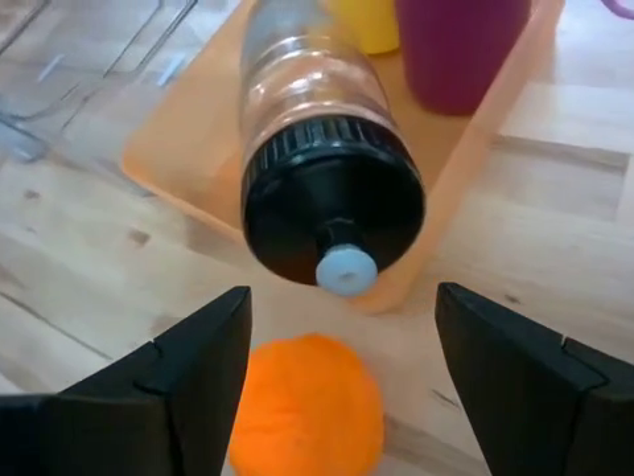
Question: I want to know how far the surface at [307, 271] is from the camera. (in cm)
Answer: about 16.2 centimetres

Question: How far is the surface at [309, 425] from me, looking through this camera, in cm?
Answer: about 17.2 centimetres

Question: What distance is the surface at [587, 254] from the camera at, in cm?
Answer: about 21.8 centimetres

